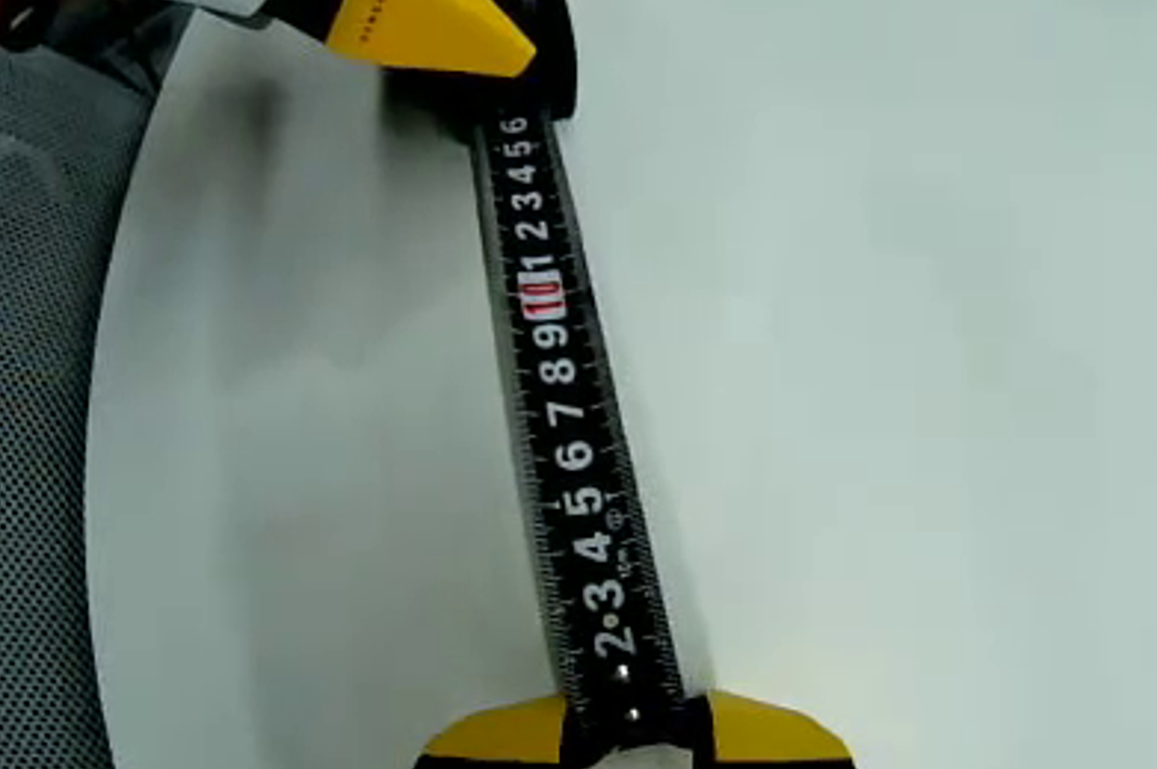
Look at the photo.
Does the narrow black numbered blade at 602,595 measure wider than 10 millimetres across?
yep
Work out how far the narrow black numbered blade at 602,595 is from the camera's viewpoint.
approximately 113 millimetres
